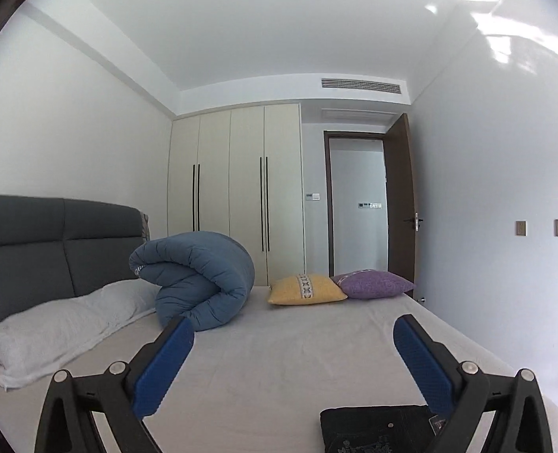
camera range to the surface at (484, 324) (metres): 1.58
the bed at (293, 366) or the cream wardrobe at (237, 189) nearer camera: bed
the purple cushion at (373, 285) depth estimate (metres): 1.17
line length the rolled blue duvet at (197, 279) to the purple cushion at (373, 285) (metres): 0.85
